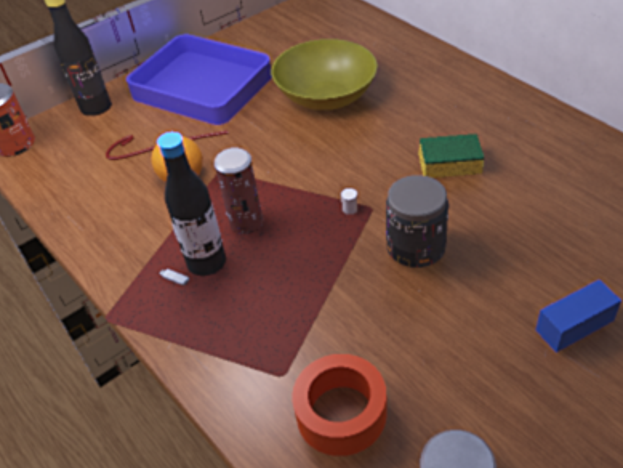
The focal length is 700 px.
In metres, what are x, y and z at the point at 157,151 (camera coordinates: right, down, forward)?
(-0.246, -0.132, 1.152)

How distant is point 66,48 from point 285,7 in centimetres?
52.9

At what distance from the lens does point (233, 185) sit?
3.353 feet

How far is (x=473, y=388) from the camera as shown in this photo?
0.874 metres

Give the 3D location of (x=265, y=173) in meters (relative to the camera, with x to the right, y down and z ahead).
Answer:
(-0.077, -0.101, 1.197)

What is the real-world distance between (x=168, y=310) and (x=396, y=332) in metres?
0.324

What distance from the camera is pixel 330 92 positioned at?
1.338 m

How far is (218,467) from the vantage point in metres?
1.706

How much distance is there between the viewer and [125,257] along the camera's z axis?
1091 mm

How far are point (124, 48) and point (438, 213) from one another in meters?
0.786

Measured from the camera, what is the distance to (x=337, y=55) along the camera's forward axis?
4.483ft

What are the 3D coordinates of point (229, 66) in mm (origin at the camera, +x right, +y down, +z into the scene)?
(-162, -336, 1429)

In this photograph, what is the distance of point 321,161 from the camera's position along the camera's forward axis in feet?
3.960

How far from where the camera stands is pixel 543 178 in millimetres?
1128

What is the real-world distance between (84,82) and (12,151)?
0.174 m

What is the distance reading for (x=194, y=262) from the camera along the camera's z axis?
1027mm
